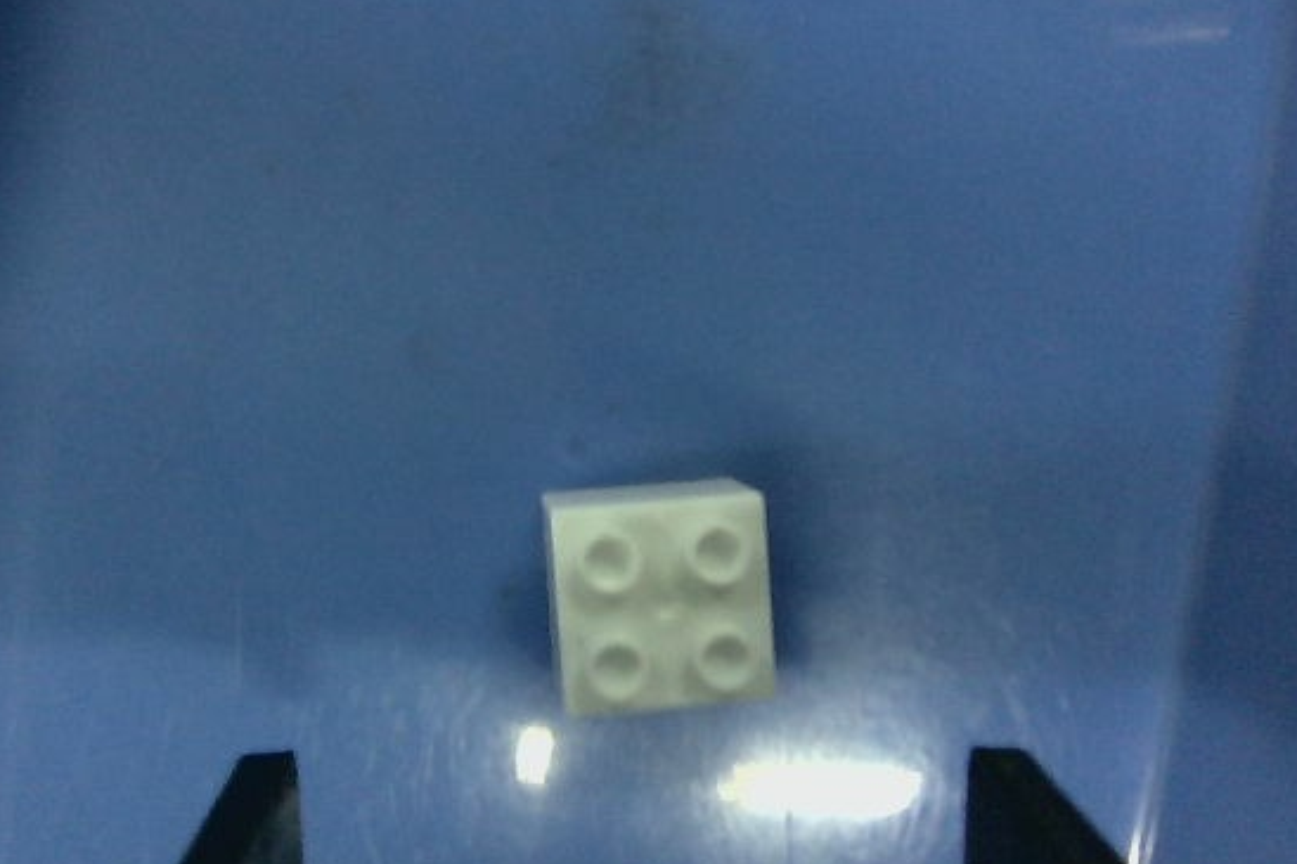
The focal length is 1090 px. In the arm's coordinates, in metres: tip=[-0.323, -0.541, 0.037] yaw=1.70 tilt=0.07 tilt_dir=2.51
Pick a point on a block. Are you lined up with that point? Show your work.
Block: at (659, 566)
Where the gripper would land: (620, 704)
Error right in the image ≈ 0.008 m
Error up in the image ≈ 0.023 m
Image right, in the arm's axes = (cos(yaw), sin(yaw)) = (cos(1.70), sin(1.70)) = (-0.129, 0.992)
Image up, in the arm's axes = (-sin(yaw), cos(yaw)) = (-0.992, -0.129)
Move = error right · image right + error up · image up = 0.008 · (-0.129, 0.992) + 0.023 · (-0.992, -0.129) = (-0.024, 0.005) m
New position = tip + move = (-0.323, -0.541) + (-0.024, 0.005) = (-0.347, -0.536) m
Distance to move = √((-0.024)² + 0.005²) = 0.025 m
Lined up (within 0.02 m)? 0.025 ≥ 0.02, so no
